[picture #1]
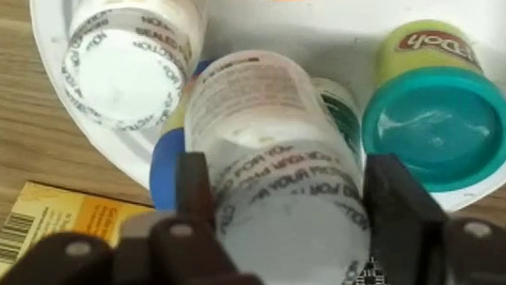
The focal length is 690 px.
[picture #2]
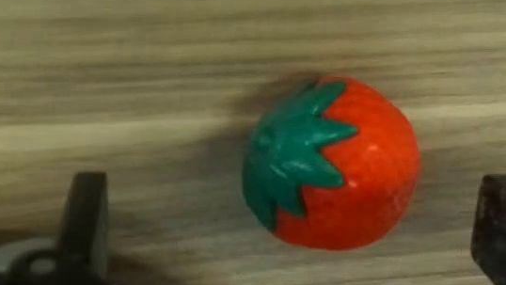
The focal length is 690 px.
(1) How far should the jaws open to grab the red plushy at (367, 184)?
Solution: 44 millimeters.
